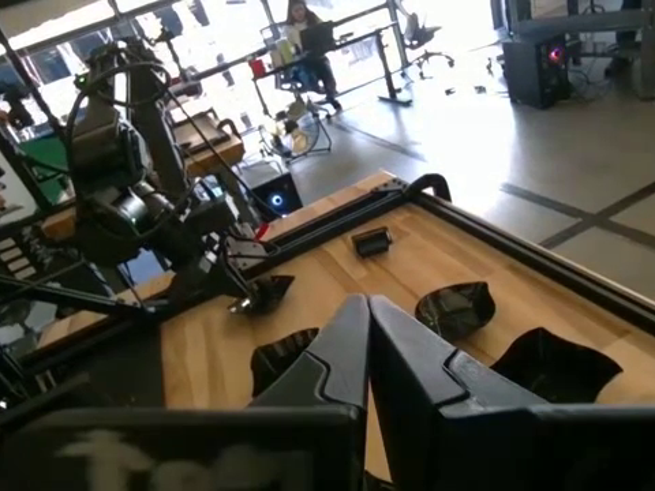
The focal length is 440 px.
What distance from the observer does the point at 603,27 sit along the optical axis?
2904 mm

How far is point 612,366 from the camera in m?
0.372

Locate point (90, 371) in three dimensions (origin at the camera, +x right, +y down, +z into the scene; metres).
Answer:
(-0.365, 0.195, 0.687)

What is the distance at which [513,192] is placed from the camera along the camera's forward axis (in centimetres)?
243.8

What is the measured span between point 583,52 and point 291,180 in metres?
2.469

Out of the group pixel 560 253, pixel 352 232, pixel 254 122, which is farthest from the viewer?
pixel 254 122

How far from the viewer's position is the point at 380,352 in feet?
0.296

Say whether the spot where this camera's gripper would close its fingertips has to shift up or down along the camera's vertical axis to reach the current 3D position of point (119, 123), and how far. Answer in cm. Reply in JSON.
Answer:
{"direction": "up", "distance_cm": 16.0}

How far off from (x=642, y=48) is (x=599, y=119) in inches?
20.54

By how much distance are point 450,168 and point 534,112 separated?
0.960 meters

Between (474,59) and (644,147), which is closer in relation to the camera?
(644,147)

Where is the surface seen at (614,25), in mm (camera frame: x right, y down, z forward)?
(1882, -1443, 2848)

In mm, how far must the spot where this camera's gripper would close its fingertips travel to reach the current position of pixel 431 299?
435

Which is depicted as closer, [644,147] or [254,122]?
[644,147]

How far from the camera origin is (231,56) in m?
4.031

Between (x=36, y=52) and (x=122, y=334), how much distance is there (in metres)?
3.976

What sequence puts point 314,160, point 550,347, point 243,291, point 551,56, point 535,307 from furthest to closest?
point 314,160 > point 551,56 > point 243,291 > point 535,307 > point 550,347

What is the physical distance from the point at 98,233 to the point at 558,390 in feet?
1.557

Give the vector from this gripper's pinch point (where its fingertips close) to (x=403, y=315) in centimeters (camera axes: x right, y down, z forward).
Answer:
(0.4, -0.3, -1.5)

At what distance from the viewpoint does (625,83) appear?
320.8cm

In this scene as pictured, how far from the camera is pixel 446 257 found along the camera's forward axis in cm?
64.1

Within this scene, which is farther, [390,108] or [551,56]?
[390,108]

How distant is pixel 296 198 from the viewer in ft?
7.988

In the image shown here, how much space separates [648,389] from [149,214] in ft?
1.750

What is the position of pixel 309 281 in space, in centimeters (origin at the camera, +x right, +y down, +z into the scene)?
(-2.9, 5.7, 70.8)

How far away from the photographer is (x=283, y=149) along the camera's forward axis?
4.181m

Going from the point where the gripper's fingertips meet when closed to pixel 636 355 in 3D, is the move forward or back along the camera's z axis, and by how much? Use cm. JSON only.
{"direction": "forward", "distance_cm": 30.0}
